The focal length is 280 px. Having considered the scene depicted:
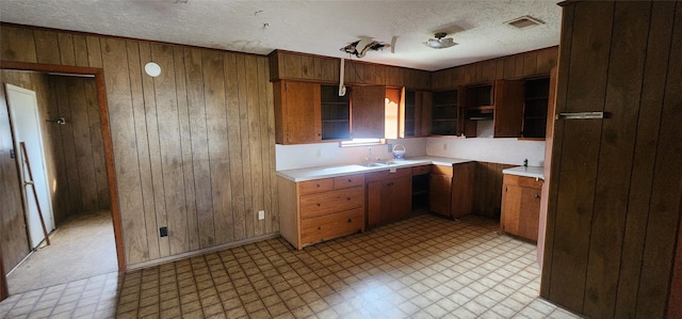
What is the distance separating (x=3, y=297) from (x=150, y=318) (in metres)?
1.47

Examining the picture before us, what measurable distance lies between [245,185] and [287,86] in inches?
52.5

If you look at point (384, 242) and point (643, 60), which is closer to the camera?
point (643, 60)

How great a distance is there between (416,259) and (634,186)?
6.37 ft

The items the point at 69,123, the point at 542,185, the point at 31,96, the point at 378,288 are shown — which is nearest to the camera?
the point at 378,288

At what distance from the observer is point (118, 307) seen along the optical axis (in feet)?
7.90

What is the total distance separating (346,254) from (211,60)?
8.91 ft

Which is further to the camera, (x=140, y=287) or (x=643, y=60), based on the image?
(x=140, y=287)

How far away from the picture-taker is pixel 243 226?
11.9 ft

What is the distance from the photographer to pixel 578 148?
2051mm

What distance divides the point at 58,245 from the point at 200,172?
218cm

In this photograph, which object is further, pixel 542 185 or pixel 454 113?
pixel 454 113

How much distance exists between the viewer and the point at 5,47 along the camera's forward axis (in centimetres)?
240

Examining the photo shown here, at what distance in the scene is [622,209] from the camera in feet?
6.20

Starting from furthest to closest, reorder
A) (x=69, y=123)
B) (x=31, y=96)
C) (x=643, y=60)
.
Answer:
(x=69, y=123) → (x=31, y=96) → (x=643, y=60)

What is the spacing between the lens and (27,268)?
9.95 ft

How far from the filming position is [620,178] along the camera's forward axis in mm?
1880

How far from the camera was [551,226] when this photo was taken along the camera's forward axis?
7.36 ft

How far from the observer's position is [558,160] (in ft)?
7.07

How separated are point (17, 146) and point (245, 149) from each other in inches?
100

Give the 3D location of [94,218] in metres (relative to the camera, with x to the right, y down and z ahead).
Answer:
(-4.05, 0.96, 4.67)

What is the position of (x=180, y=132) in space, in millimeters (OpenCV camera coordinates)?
(-1781, -296, 3162)

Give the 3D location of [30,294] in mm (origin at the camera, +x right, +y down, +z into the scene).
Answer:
(-2813, 1226, 2578)
